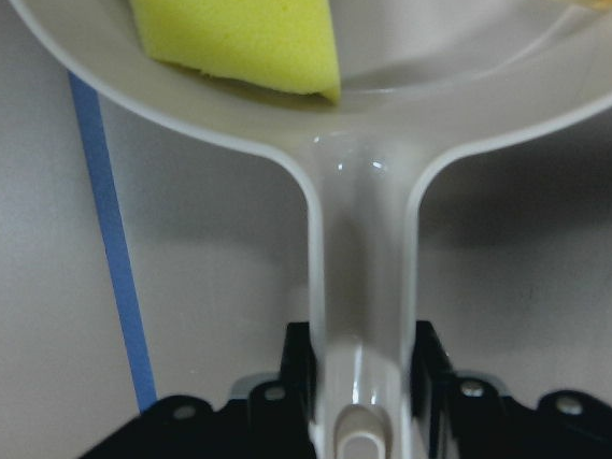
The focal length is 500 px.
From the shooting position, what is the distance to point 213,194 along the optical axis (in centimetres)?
20.6

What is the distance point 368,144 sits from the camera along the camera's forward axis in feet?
0.519

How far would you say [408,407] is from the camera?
0.147 metres

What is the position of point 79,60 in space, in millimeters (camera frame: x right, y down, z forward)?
(-65, -49, 147)

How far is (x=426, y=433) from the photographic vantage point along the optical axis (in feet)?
0.425

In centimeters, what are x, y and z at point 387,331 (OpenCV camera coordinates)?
(2.5, 3.1, 15.4)

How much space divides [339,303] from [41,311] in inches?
5.74

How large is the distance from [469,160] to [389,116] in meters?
0.041

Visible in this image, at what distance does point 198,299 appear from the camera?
0.221 metres

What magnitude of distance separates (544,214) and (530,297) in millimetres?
37

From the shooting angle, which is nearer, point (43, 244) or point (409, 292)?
point (409, 292)

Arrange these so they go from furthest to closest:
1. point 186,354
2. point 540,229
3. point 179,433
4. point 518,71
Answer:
point 186,354
point 540,229
point 518,71
point 179,433

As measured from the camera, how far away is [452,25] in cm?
18.2

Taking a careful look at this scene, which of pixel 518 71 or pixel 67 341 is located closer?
pixel 518 71

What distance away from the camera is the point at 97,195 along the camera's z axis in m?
0.209

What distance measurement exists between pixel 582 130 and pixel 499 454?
0.506ft

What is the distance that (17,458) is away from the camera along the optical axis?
25.2cm

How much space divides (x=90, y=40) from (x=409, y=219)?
113 millimetres

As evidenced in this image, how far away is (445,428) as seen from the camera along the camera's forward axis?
10.9cm

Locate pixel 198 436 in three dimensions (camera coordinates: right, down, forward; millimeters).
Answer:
(-22, 42, 102)

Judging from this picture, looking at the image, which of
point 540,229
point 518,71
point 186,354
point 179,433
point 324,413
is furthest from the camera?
point 186,354

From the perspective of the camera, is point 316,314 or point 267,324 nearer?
point 316,314

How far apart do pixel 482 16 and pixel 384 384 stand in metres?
0.133
